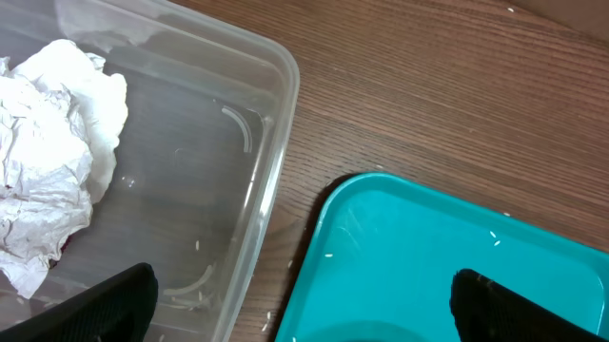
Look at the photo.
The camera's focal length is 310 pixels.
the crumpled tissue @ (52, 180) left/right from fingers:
14.7 cm to the left
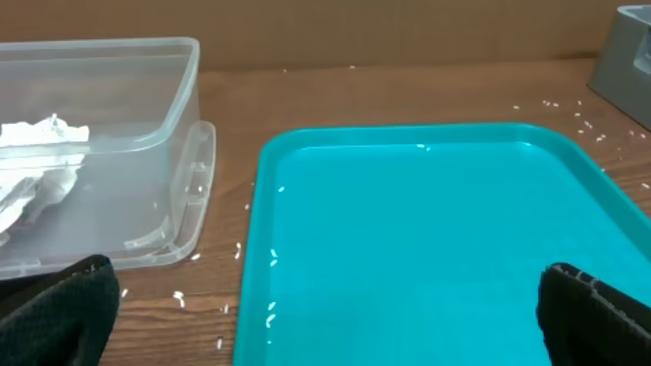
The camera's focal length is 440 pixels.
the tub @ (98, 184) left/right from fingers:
14.6 cm to the left
